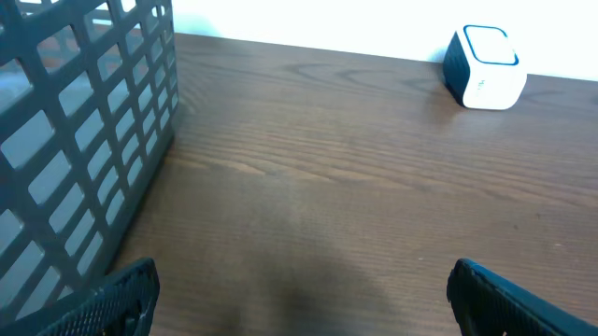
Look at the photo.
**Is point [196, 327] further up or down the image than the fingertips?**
down

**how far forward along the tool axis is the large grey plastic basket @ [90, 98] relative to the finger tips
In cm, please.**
9.8 cm

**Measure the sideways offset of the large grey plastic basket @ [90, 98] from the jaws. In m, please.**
left by 0.118 m

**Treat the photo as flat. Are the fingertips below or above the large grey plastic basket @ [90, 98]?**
below

